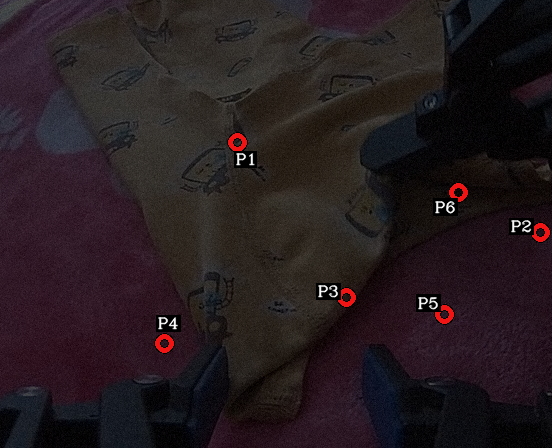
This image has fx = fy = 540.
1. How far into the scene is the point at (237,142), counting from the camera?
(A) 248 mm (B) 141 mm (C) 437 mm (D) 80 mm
A
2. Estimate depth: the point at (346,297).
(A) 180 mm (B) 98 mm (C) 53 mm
A
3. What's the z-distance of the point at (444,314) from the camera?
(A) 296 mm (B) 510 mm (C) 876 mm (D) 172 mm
D
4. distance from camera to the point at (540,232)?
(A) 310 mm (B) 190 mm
B
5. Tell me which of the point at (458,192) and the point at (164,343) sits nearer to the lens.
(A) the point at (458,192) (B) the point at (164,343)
B
